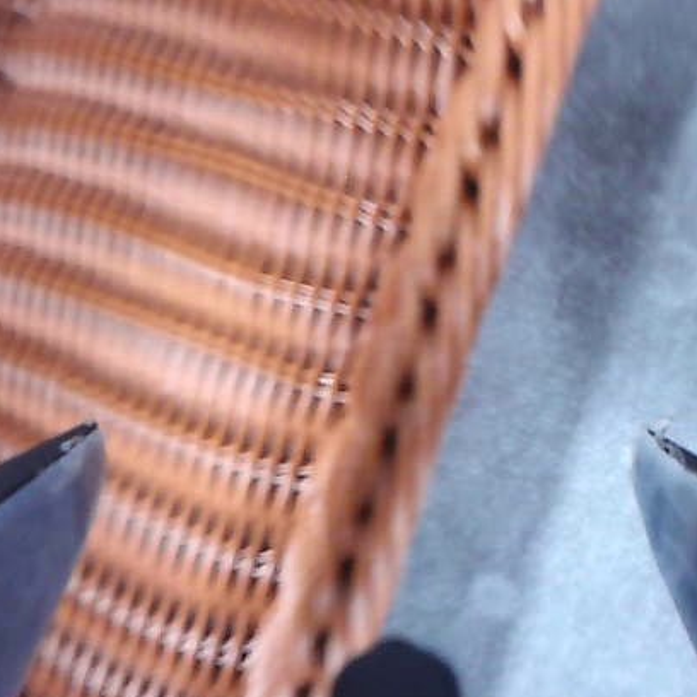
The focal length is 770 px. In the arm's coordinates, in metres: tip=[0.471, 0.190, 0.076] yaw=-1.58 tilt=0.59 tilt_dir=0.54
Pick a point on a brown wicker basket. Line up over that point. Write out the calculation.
Brown wicker basket: pixel (185, 154)
Going straight down, the gripper lands at: (385, 445)
Error right in the image ~ -0.071 m
Error up in the image ~ 0.071 m
Image right, in the arm's axes = (cos(yaw), sin(yaw)) = (cos(-1.58), sin(-1.58)) = (-0.009, -1.000)
Image up, in the arm's axes = (-sin(yaw), cos(yaw)) = (1.000, -0.009)
Move = error right * image right + error up * image up = -0.071 * (-0.009, -1.000) + 0.071 * (1.000, -0.009) = (0.072, 0.070) m
Goal = tip + move = (0.471, 0.190) + (0.072, 0.070) = (0.543, 0.260) m
Distance to move = sqrt(0.072**2 + 0.070**2) = 0.100 m
Already lined up (within 0.02 m)? 0.100 >= 0.02, so no
